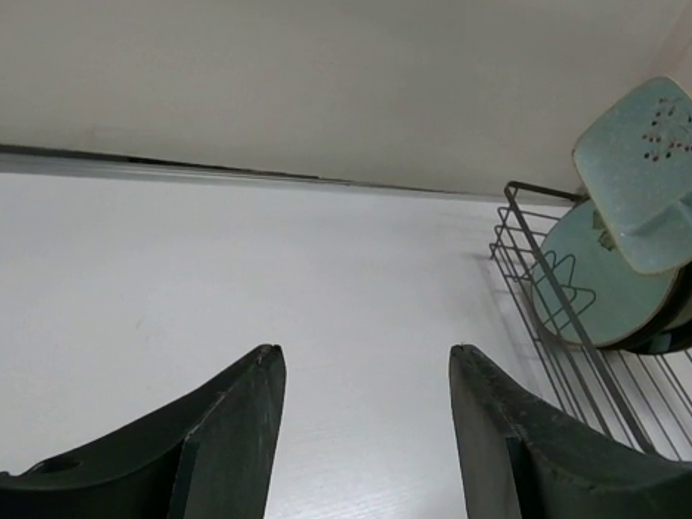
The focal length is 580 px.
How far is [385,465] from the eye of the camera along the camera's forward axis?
500 mm

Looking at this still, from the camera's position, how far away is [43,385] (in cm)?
46.3

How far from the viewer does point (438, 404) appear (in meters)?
0.572

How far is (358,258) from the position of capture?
70.6cm

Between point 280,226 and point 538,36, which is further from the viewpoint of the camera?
point 538,36

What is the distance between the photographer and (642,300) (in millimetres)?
615

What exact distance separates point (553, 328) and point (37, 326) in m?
0.553

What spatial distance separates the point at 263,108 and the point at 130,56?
0.526ft

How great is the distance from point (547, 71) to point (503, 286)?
1.094 ft

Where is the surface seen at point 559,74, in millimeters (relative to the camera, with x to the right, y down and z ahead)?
(318, -275, 852)

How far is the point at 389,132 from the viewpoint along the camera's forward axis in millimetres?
822

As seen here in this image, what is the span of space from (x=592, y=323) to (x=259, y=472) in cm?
61.7

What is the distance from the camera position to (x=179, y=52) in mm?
654

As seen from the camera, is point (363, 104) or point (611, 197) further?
point (363, 104)

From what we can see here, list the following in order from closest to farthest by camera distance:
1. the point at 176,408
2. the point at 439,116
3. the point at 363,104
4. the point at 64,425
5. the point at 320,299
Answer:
the point at 176,408 → the point at 64,425 → the point at 320,299 → the point at 363,104 → the point at 439,116

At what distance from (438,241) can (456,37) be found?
266 millimetres

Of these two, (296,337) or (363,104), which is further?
(363,104)

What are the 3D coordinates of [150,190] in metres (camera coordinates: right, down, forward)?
(-0.223, -0.078, 0.681)

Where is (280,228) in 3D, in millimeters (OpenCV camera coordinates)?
(-78, -36, 703)

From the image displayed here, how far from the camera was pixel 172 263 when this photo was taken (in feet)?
1.979

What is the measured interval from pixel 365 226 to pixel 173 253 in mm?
253

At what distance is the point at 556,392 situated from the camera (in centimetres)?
63.7

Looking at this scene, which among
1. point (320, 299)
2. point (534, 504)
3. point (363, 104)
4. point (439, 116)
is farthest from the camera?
point (439, 116)
